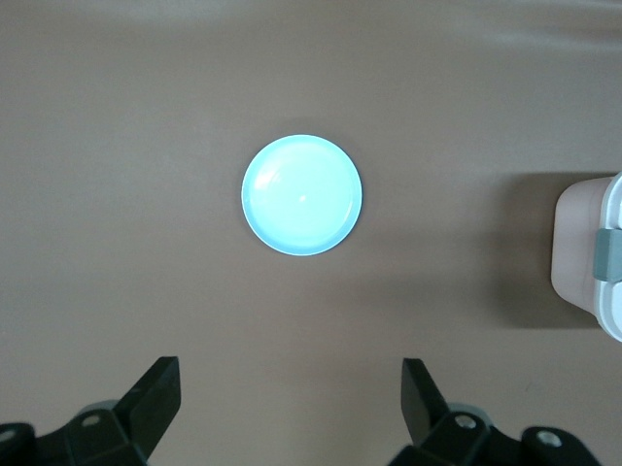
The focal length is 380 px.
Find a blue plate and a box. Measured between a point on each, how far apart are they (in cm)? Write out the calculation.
Blue plate: at (301, 193), depth ≈ 59.1 cm
Box: at (592, 251), depth ≈ 49.2 cm
Difference across the image ≈ 39.6 cm
Depth difference = 59.1 − 49.2 = 9.9 cm
Straight-line distance = √(difference across the image² + depth difference²) = √(39.6² + 9.9²) = 40.8 cm
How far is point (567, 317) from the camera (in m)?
0.62
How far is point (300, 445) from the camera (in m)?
0.64
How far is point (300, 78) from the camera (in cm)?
58.1
